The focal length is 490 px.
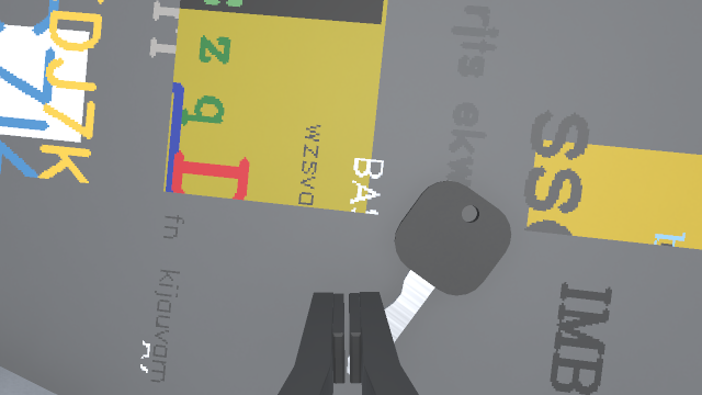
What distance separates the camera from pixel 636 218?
4.40 inches

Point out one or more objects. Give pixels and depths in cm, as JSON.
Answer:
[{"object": "key", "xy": [444, 248], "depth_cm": 11.2}]

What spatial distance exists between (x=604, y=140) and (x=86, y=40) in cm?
12.7

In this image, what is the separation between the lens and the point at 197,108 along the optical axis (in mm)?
119

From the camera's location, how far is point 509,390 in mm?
115

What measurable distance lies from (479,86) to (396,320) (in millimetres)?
58

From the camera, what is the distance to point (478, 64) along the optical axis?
11.3 cm

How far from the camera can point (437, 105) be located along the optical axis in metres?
0.114

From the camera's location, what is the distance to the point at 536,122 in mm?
113

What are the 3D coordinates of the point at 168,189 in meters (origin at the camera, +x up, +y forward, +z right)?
(0.002, 0.120, -0.045)

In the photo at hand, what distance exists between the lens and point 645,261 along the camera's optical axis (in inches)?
4.41

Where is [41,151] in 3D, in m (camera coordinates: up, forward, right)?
(0.011, 0.122, -0.078)

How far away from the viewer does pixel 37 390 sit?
0.123m

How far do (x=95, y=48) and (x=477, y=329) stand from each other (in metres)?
0.116

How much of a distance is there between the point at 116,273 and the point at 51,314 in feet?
0.067
